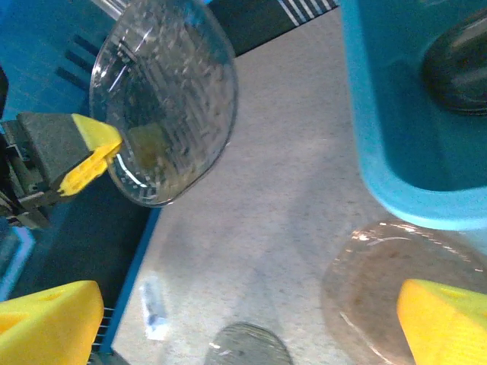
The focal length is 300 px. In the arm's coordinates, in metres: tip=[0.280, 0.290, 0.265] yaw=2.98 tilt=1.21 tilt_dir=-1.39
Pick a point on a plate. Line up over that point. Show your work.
Plate: at (388, 289)
Spot straight below the gripper: (450, 356)
Error right in the picture ≈ -0.033 m
Error up in the picture ≈ 0.061 m
Picture right, in the arm's axes = (cos(yaw), sin(yaw)) = (cos(2.98), sin(2.98)) = (-0.987, 0.161)
Picture up, in the arm's axes = (-sin(yaw), cos(yaw)) = (-0.161, -0.987)
Move = error right × picture right + error up × picture up = -0.033 × (-0.987, 0.161) + 0.061 × (-0.161, -0.987) = (0.023, -0.066) m
New position = tip + move = (0.280, 0.290) + (0.023, -0.066) = (0.303, 0.224) m
Length of the move = √(0.023² + (-0.066)²) = 0.070 m
Lined up before moving (within 0.02 m)? 0.070 ≥ 0.02, so no
